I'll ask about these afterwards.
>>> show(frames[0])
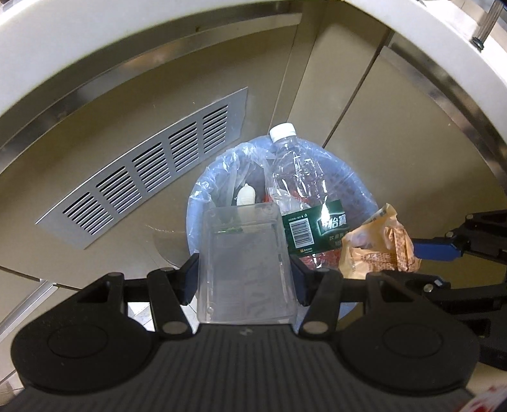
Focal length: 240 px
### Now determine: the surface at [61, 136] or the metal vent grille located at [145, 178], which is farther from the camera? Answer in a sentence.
The metal vent grille located at [145, 178] is farther.

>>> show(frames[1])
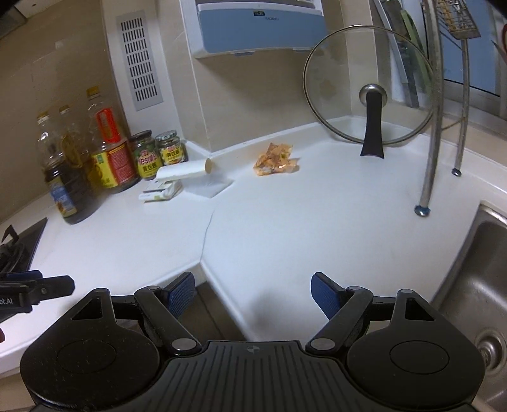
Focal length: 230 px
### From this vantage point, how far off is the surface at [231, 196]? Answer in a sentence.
The surface at [231, 196] sits about 43.6 cm away.

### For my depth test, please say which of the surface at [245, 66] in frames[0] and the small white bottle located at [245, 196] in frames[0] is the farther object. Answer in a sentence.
The small white bottle located at [245, 196] in frames[0] is further.

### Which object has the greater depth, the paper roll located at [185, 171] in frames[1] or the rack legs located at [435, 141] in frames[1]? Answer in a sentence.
It's the paper roll.

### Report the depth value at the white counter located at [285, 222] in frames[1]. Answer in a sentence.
Its depth is about 34.5 cm.

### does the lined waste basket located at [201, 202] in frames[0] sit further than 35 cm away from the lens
No.

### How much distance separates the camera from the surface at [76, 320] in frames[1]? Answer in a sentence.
Its depth is about 5.3 cm.

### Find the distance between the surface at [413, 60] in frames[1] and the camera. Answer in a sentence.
It's roughly 41.4 cm from the lens.

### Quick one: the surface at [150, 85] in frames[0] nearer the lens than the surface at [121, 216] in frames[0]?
Yes.

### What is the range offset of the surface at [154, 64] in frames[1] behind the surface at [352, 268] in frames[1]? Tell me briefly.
Close to 26.9 cm.

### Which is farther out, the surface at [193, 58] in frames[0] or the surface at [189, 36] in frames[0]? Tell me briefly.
The surface at [193, 58] in frames[0].

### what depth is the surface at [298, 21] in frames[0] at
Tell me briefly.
Roughly 16.9 cm from the viewpoint.

